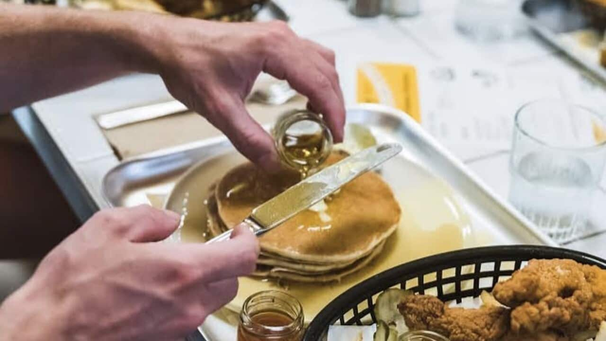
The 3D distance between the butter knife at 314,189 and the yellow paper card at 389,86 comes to 299 mm.
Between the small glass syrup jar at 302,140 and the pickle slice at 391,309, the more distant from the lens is the small glass syrup jar.
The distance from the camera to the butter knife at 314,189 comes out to 902 mm.
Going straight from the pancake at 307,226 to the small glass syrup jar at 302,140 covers 87 mm.
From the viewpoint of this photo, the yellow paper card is 1180 mm away.
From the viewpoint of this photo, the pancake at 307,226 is 931 mm away.
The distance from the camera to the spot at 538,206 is 1028 mm.
